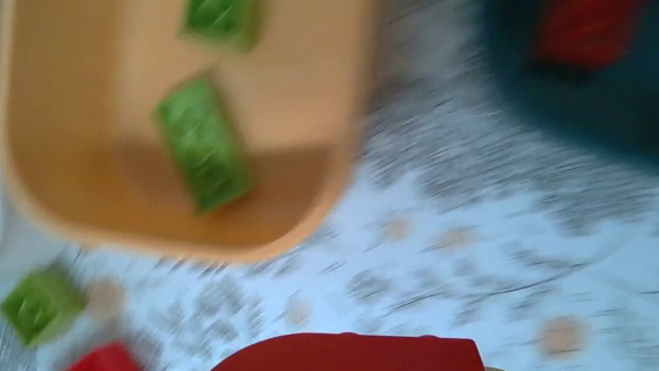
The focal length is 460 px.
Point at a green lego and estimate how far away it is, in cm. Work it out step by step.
Pixel: (42, 307)
Edge pixels: (21, 281), (63, 330)
Size in the image = sqrt((63 - 21)**2 + (330 - 281)**2) = 65 px
True size ~ 3.6 cm
Depth = focal length * true size / size in the image = 460 * 3.6 / 65 = 25.5 cm
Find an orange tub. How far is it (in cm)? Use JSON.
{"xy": [94, 48], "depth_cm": 24.3}
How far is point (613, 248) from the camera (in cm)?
20.8
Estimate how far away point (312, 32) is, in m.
0.234
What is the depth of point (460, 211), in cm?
22.3
